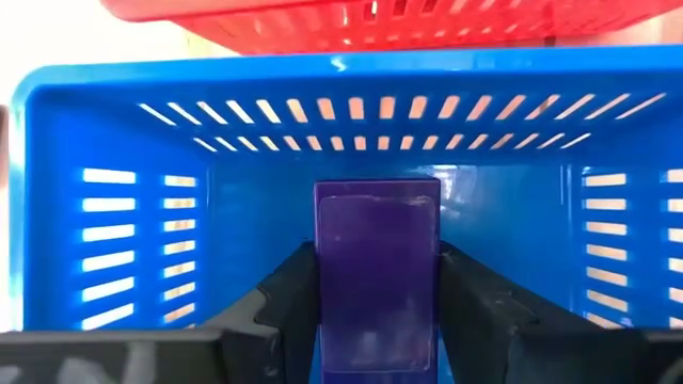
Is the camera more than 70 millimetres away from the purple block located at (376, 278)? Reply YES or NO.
YES.
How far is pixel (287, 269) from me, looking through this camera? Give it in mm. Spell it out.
Eighty-three millimetres.
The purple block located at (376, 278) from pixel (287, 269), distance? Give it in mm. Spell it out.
Twenty-four millimetres.
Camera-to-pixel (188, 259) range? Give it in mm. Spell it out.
One hundred fourteen millimetres.
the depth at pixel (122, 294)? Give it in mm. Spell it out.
Ninety millimetres.
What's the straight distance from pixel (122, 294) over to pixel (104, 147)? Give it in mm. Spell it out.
Thirty-eight millimetres.
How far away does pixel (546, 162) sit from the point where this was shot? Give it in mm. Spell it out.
One hundred fourteen millimetres.
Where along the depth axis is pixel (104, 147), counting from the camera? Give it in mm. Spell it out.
Eighty-four millimetres.
